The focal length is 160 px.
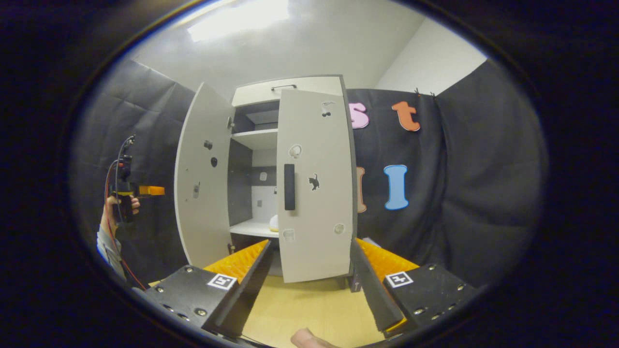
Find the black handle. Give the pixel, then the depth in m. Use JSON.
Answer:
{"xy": [289, 186], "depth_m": 0.433}

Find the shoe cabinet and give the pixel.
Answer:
(285, 89)

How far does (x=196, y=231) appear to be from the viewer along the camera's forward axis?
1.125ft

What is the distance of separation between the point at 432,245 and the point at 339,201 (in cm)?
104.9

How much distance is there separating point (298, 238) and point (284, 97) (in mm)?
523

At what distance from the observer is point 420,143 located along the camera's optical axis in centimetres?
87.7

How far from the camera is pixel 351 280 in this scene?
493 millimetres

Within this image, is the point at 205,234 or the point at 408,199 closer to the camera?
the point at 205,234

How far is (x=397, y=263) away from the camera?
8.8 centimetres

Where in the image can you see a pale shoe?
(273, 223)

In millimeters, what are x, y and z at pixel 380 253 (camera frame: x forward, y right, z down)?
(109, 61, 75)

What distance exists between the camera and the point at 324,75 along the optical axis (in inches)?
23.78

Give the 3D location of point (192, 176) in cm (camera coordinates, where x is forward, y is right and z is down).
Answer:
(35.8, -34.5, -0.5)

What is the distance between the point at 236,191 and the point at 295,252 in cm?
43.5

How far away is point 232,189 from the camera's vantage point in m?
0.627

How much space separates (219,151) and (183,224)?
1.107 feet

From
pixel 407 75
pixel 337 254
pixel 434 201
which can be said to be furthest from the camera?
pixel 407 75

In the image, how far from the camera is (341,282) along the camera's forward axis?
0.551m

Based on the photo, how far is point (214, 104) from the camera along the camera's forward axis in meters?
0.432

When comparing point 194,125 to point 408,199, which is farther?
point 408,199
